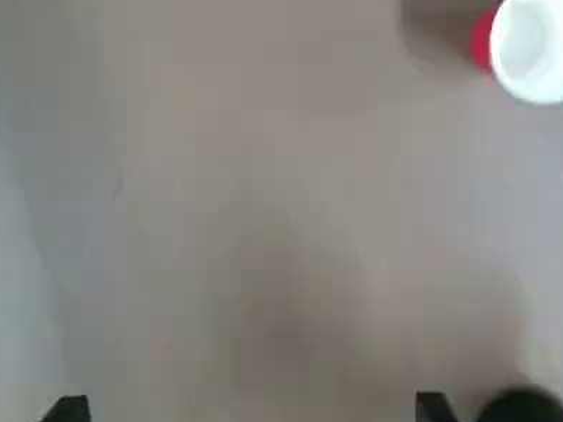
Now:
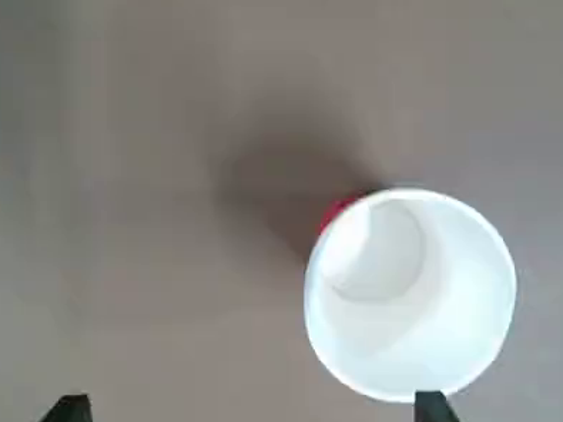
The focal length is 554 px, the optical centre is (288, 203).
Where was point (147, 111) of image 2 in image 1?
out of view
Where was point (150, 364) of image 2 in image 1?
[369, 138]
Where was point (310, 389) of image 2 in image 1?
[473, 143]
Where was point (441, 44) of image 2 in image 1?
out of view
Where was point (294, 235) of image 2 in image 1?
[456, 40]
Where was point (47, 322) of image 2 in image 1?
[303, 118]
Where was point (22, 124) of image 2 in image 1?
out of view
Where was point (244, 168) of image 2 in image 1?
out of view
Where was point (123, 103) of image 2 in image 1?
out of view
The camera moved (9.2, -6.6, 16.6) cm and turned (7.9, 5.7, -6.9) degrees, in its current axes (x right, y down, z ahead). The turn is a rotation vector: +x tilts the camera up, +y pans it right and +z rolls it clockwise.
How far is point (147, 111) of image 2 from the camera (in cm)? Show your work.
In image 1: out of view, so can't triangulate
Depth by eye ≈ 26.2 cm
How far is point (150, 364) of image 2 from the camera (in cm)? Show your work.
In image 1: (369, 138)
Lens distortion: small
Without the rotation = (369, 138) rotated by (-7.9, -5.7, 6.9) degrees = (316, 222)
Shift in x = 316 − 150 = 166 px
Pixels from centre = 316 − 288 = 28 px
Depth = (focal length × move right − pixels from centre × move ahead) ÷ shift = (554 × 9.2 − 28 × 16.6) ÷ 166 = (5096.8 − 464.8) ÷ 166 = 4632 ÷ 166 = 27.9 cm
